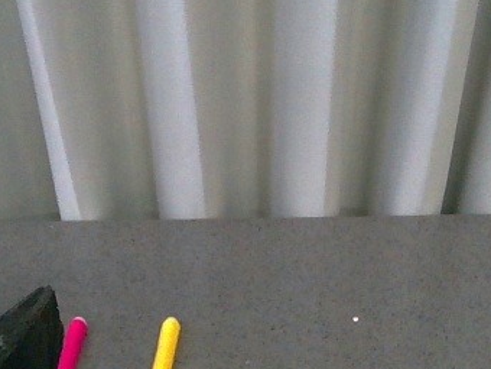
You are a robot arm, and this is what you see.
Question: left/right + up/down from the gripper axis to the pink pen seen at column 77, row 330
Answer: left: 15.0 centimetres / down: 29.3 centimetres

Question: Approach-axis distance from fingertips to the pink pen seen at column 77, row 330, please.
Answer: about 28.7 centimetres

